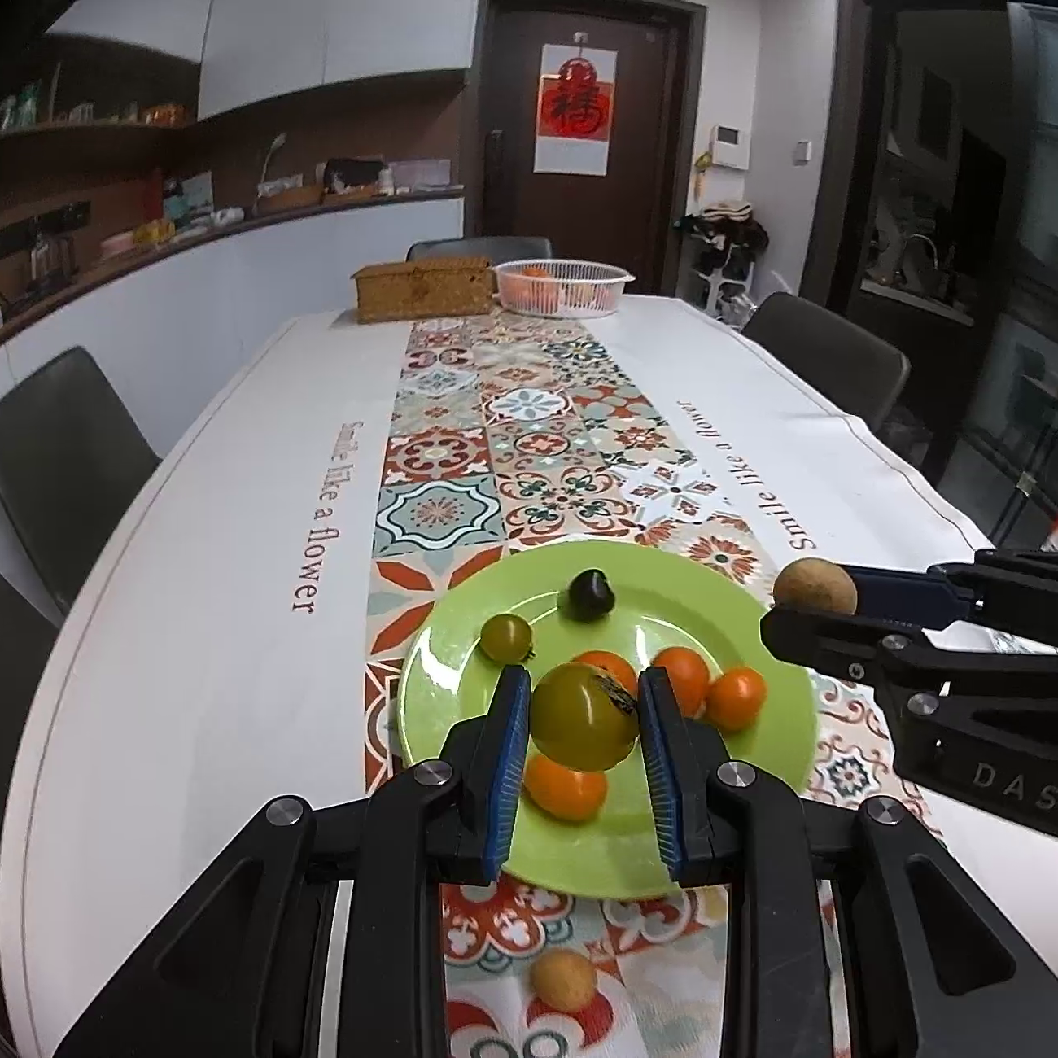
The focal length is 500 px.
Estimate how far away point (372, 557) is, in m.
0.333
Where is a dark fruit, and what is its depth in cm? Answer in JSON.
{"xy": [587, 596], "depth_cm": 28.7}
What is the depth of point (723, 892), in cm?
18.3
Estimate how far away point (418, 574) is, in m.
0.325
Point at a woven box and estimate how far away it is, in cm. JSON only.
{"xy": [421, 287], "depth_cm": 77.1}
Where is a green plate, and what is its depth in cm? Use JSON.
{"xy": [443, 675], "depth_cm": 24.7}
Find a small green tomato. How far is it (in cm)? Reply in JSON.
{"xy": [507, 636], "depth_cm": 25.8}
